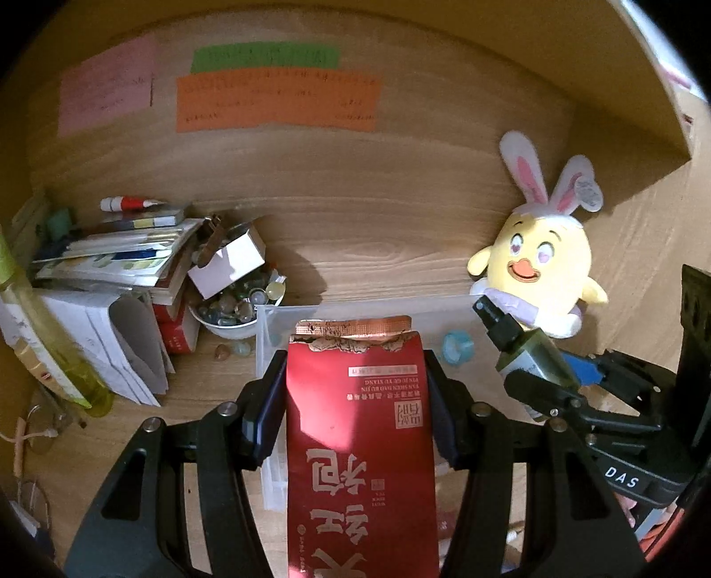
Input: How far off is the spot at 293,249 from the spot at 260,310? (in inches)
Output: about 5 inches
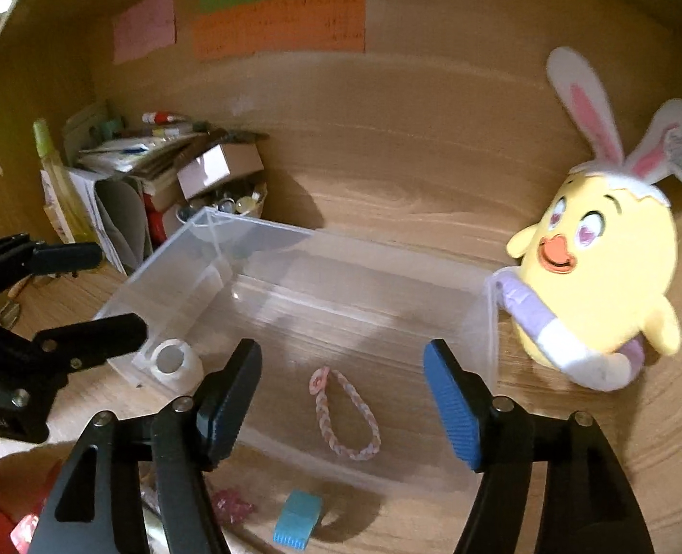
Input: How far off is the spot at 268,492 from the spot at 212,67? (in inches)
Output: about 16 inches
